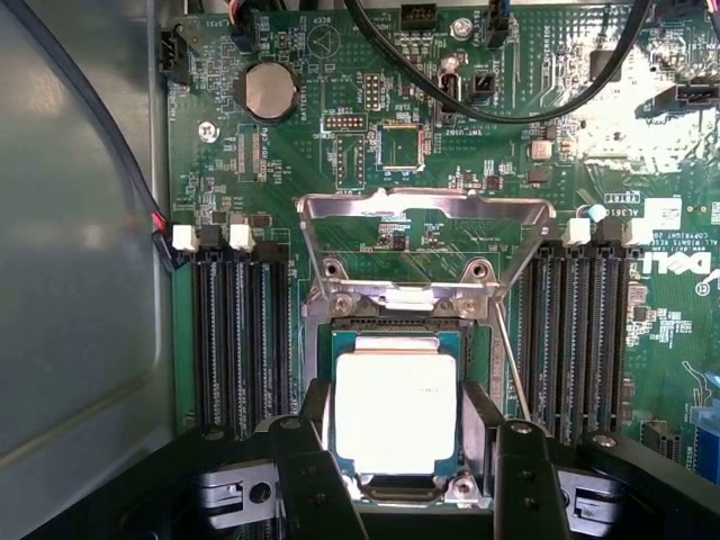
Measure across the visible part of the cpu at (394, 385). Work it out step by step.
Actual size ≈ 4.7 cm
Endpoints: (394, 333), (396, 478)
Size in pixels = sqrt((396 - 394)^2 + (478 - 333)^2) = 145 px
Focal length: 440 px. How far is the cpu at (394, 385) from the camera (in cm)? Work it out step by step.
Distance = focal length * actual size / size in pixels = 440 * 4.7 / 145 = 14.3 cm
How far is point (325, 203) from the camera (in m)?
0.107
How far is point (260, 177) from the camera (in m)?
0.170
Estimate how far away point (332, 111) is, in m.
0.167
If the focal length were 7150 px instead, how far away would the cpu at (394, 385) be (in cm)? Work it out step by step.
Distance = focal length * actual size / size in pixels = 7150 * 4.7 / 145 = 231.8 cm
